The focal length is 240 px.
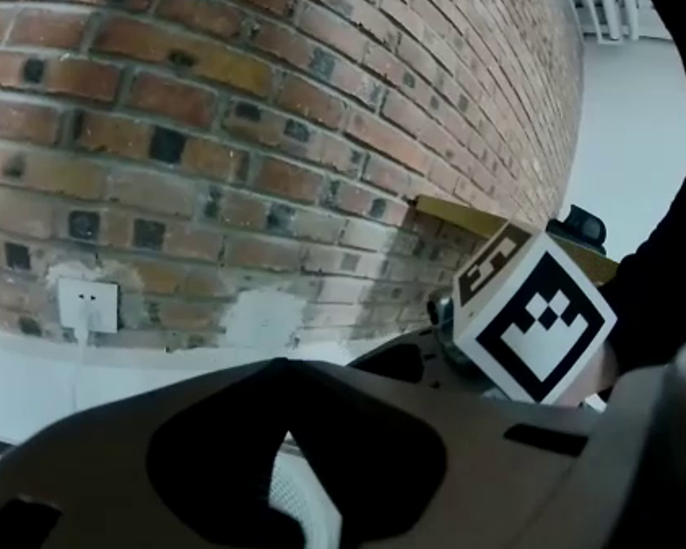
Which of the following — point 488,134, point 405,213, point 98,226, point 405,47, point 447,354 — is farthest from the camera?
point 488,134

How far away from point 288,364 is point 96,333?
1.250ft

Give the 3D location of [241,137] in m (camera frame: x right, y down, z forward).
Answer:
(-0.126, -0.178, 0.266)

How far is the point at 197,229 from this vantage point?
0.944ft

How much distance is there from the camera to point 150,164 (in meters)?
0.215

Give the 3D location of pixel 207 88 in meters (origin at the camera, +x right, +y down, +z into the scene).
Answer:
(-0.154, -0.224, 0.212)

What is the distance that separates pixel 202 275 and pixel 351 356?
0.405 metres

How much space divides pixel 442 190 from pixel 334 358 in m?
0.463

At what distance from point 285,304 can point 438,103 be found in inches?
20.09

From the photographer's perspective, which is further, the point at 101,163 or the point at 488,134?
the point at 488,134

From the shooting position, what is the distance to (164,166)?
22.6 cm

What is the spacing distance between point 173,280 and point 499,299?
0.365 metres

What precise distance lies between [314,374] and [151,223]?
0.296 m

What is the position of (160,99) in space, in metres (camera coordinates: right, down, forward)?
(-0.203, -0.202, 0.187)

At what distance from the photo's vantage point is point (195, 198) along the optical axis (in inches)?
10.55

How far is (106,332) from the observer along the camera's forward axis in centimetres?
26.4

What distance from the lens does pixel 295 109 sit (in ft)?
0.948

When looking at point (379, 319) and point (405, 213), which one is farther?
point (379, 319)

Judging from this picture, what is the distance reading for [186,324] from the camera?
13.40 inches

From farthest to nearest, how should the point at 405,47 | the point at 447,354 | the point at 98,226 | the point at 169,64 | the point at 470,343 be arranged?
1. the point at 405,47
2. the point at 98,226
3. the point at 169,64
4. the point at 447,354
5. the point at 470,343

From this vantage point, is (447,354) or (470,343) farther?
(447,354)

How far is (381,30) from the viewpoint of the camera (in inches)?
11.75

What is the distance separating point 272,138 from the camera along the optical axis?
0.291 meters
